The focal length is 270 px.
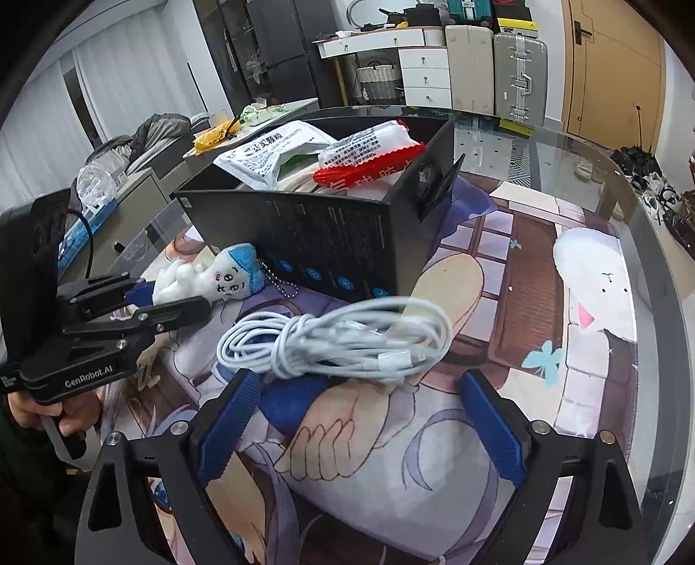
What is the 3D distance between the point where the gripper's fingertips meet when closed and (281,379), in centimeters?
4.5

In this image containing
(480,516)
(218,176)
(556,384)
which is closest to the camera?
(480,516)

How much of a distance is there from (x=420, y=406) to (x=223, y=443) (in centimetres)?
8.7

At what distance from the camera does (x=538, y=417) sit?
9.9 cm

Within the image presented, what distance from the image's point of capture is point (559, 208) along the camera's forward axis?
0.596 feet

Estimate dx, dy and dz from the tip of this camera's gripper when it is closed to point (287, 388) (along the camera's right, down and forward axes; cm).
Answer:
(-3.9, 1.0, 0.3)

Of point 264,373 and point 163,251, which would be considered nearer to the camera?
point 264,373

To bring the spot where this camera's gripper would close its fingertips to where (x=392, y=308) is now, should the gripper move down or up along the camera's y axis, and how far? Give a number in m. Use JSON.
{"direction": "up", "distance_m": 0.033}

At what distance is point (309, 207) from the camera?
0.349 ft

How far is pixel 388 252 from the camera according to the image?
0.351ft

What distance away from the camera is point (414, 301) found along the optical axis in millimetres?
133

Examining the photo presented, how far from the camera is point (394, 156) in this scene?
0.12 metres

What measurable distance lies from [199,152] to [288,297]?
123.8cm

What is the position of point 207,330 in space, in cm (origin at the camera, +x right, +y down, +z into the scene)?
(-10.7, 2.1, 16.5)

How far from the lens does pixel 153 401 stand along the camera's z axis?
0.447ft

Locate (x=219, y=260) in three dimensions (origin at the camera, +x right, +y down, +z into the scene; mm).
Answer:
(-91, -26, 154)

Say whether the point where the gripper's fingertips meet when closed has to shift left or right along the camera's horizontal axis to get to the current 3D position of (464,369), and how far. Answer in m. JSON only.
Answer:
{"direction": "right", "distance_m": 0.050}

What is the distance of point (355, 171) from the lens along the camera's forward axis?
0.414 feet

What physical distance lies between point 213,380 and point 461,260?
6.90 inches

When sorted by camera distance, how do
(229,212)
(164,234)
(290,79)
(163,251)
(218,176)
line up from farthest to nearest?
(290,79) > (164,234) > (163,251) > (218,176) > (229,212)

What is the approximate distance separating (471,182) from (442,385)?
0.19 metres

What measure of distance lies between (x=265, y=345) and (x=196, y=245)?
174mm

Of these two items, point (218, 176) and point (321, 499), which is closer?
point (321, 499)

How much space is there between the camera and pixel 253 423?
0.12m

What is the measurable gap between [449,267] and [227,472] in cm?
17.8

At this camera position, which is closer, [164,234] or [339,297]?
[339,297]

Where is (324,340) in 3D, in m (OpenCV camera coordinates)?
(-0.016, 0.018, 0.118)
